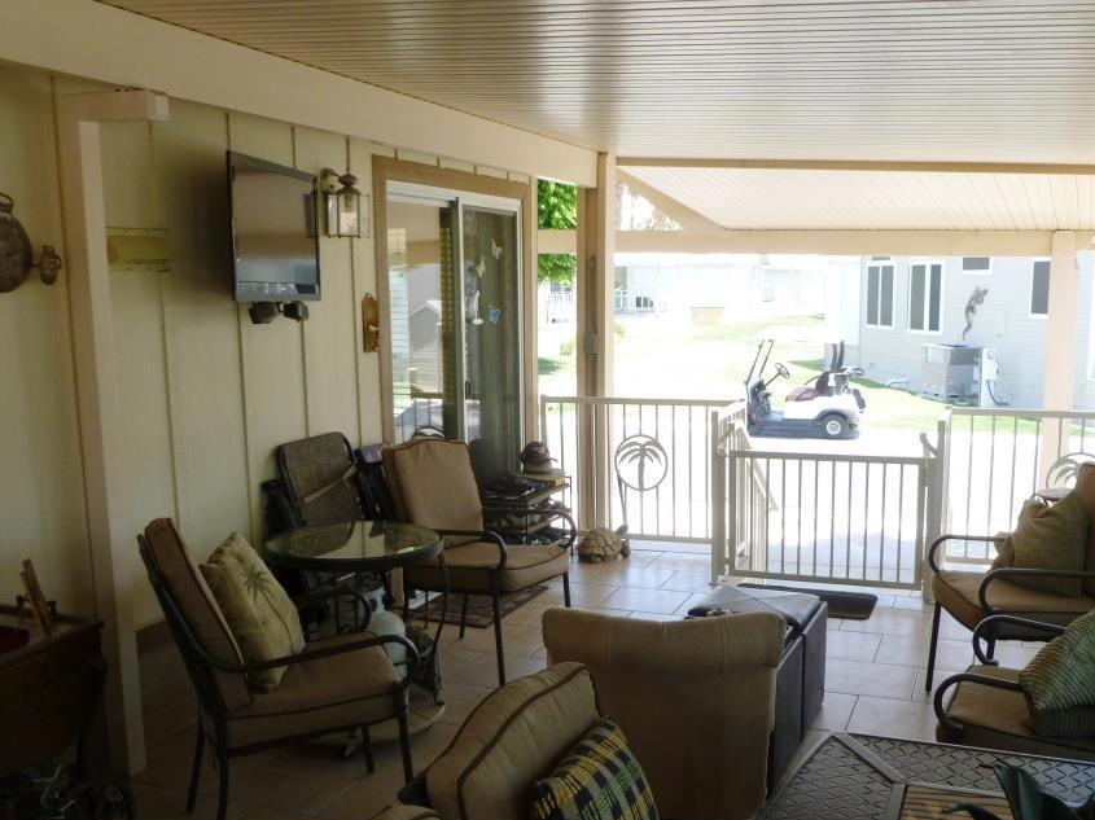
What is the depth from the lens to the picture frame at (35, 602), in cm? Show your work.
Edges: (22, 561), (50, 633)
Actual span across the view ≈ 20.5 cm
Apparent span = sqrt((50 - 22)^2 + (633 - 561)^2) = 77 px
Focal length ≈ 1070 px
Distance from the camera = focal length * actual span / apparent span = 1070 * 20.5 / 77 = 284.9 cm
